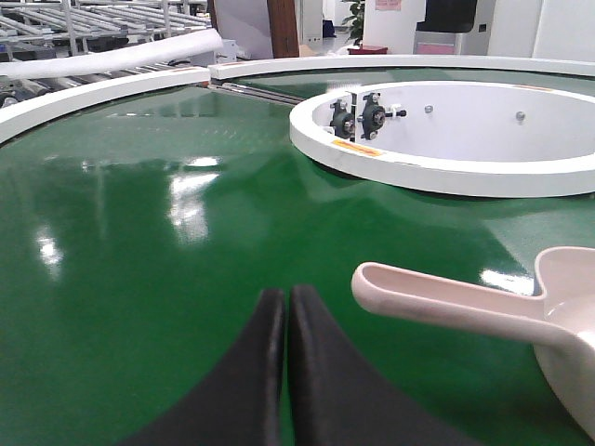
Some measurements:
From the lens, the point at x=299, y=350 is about 9 centimetres away.
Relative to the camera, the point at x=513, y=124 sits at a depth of 103 centimetres.
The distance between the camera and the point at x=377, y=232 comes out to 49 centimetres.
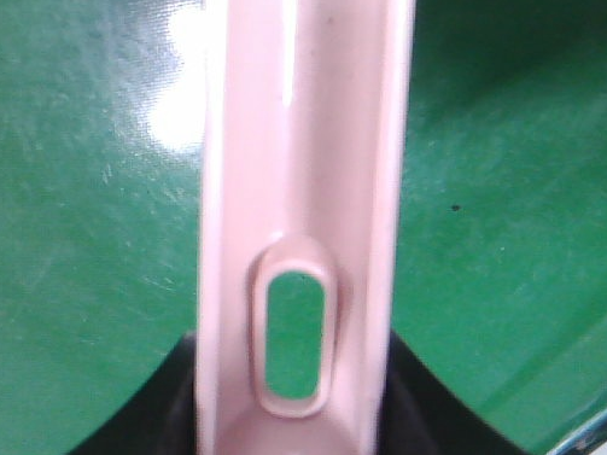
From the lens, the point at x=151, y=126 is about 20 centimetres away.
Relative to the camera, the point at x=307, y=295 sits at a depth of 22 centimetres.
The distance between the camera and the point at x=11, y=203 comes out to 22 centimetres.
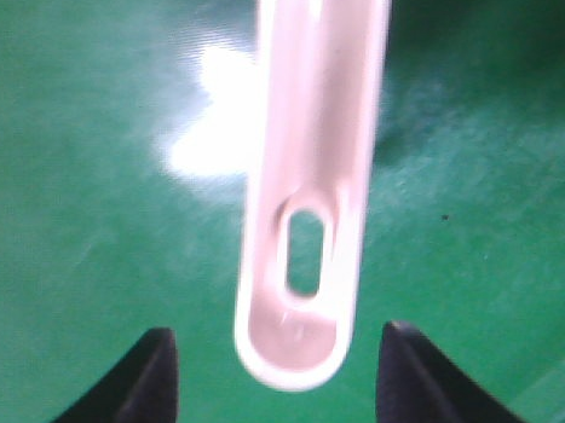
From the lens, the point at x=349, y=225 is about 14 centimetres away.
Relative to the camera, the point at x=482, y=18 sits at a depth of 20 centimetres.
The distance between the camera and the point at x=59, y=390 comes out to 33 centimetres.
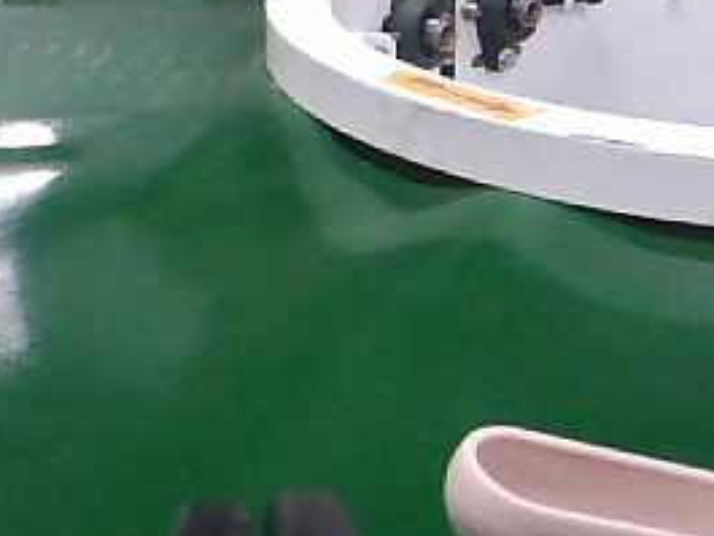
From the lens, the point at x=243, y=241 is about 57 centimetres away.
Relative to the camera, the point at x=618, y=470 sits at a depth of 27 centimetres.
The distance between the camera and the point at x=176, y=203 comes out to 61 centimetres.
